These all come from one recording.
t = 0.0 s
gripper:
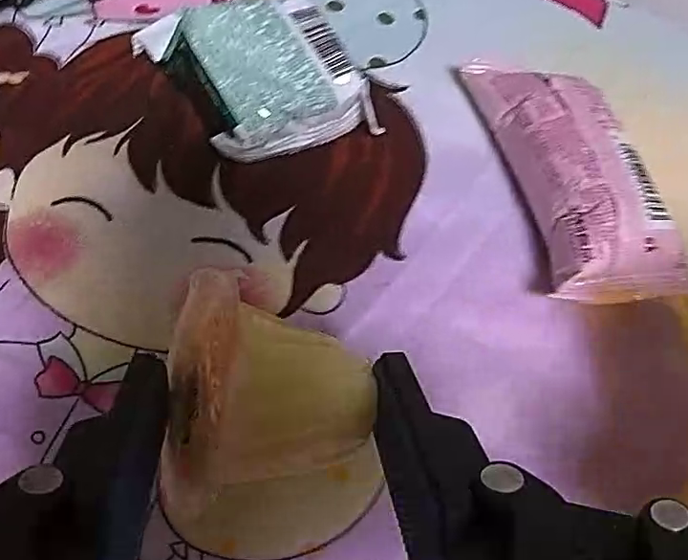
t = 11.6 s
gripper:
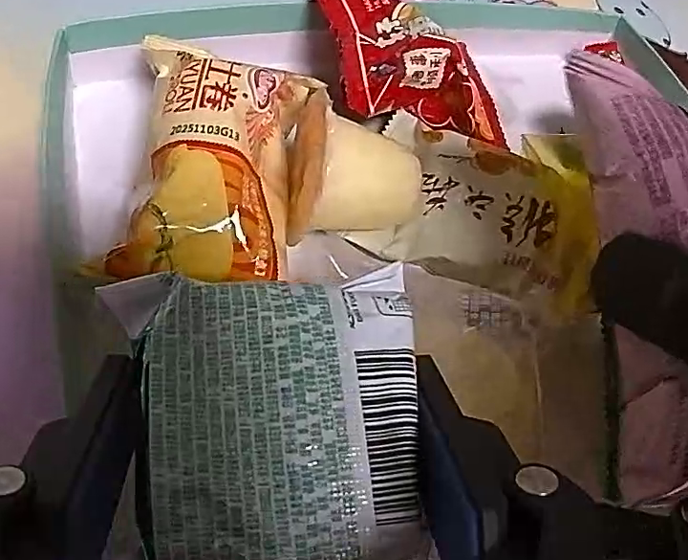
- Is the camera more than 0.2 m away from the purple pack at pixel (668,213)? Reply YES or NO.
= NO
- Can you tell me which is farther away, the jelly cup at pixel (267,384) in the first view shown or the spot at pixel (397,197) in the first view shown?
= spot at pixel (397,197) in the first view shown
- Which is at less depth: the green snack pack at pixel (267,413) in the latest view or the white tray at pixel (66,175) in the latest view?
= green snack pack
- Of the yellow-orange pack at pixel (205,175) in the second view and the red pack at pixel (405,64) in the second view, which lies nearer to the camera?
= yellow-orange pack
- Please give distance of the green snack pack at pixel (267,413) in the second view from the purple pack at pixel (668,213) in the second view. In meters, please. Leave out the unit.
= 0.090
